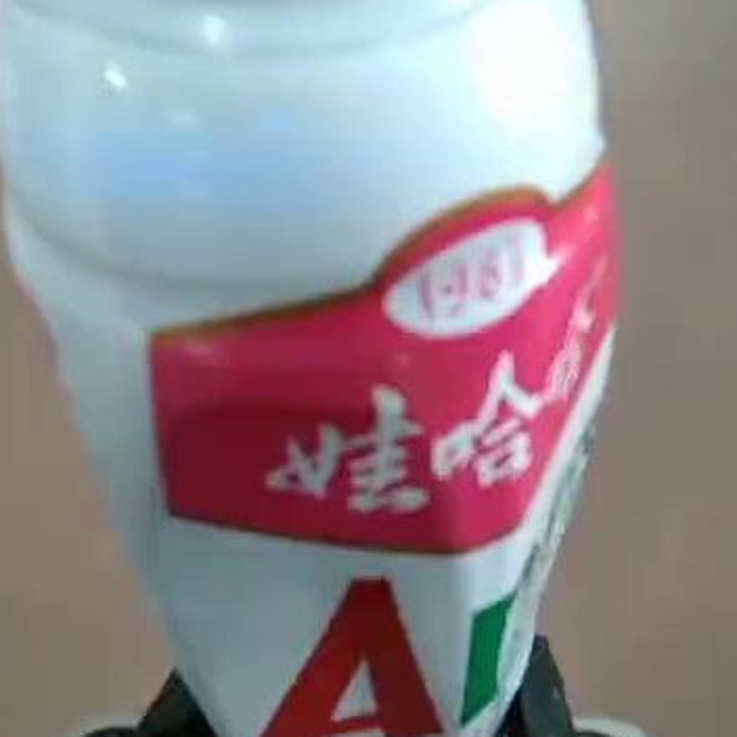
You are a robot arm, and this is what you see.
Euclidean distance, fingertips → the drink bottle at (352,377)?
about 0.110 m

